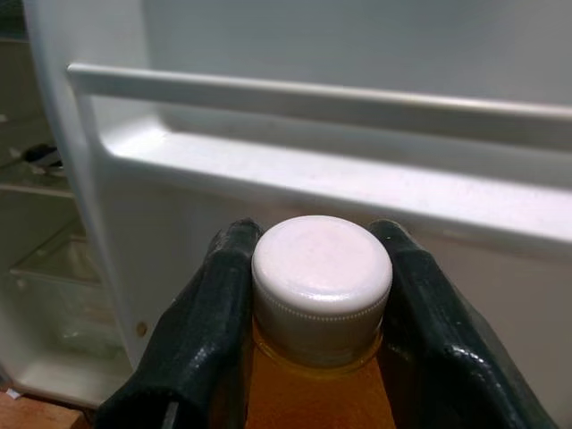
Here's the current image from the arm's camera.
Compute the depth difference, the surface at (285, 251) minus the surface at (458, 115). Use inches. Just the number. -1.7
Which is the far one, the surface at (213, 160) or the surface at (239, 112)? surface at (213, 160)
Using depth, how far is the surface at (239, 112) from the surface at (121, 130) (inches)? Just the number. 3.6
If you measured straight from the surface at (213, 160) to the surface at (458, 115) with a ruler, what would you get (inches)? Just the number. 4.5
